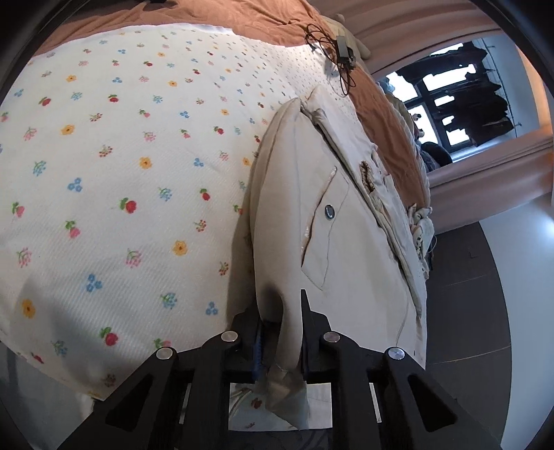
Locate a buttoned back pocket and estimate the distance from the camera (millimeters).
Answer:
(327, 211), 206 millimeters

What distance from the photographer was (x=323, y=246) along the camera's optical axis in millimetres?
182

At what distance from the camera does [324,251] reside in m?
0.182

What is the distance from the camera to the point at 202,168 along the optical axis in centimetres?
11.5

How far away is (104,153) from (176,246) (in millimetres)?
60

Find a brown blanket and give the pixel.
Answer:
[207, 17]

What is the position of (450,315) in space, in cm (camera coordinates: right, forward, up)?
(153.2, 134.4, -66.2)

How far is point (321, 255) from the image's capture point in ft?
0.575

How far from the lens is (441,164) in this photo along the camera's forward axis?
1628mm

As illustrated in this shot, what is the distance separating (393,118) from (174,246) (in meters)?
1.015

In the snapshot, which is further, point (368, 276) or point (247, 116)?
point (368, 276)

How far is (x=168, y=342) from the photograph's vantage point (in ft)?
0.247

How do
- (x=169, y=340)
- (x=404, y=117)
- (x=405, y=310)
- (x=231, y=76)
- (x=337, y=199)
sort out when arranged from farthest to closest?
(x=404, y=117), (x=405, y=310), (x=337, y=199), (x=231, y=76), (x=169, y=340)

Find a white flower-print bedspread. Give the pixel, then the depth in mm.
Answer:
(121, 172), 76 mm

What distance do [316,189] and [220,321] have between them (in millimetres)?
158

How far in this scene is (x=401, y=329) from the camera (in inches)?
11.69

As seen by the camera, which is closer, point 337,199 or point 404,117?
point 337,199

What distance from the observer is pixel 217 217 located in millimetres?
115

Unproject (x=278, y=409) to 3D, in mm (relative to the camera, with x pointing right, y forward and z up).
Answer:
(0, 87, -89)
